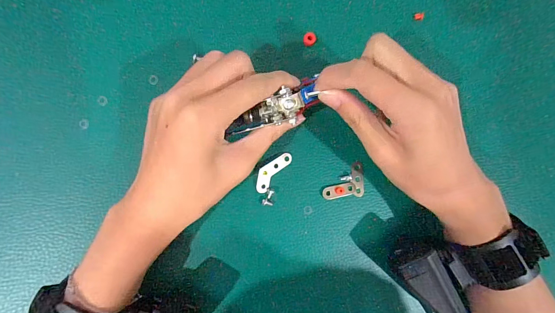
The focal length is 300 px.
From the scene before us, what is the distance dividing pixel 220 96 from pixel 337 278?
19.1 centimetres

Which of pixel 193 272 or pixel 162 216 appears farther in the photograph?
pixel 193 272

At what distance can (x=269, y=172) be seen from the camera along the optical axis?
245 mm

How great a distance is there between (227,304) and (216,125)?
0.523 feet

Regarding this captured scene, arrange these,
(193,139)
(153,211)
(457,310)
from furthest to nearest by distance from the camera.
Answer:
(457,310), (153,211), (193,139)

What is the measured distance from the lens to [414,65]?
18.0 cm

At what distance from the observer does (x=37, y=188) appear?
457 mm

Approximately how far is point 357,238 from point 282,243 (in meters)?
0.06

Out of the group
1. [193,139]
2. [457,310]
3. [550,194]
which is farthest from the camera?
[550,194]

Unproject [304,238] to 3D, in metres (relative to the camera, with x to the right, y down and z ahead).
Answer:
(0.023, 0.070, 0.257)

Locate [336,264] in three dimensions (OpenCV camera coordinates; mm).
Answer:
(51, 93, 260)

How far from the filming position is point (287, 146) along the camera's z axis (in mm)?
251

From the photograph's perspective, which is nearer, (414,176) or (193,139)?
(193,139)

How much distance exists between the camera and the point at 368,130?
0.645 feet

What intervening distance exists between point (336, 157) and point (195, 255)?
14.0 cm

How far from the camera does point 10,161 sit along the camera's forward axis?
16.37 inches

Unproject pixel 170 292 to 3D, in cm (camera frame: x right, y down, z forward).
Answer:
(-8.0, 10.3, 22.7)

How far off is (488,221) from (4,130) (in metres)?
0.55

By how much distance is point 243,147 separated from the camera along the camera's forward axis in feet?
0.63

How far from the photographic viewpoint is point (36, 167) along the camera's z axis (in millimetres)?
446

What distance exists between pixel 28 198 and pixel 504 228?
0.58m

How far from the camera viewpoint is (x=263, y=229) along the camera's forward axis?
0.824 ft
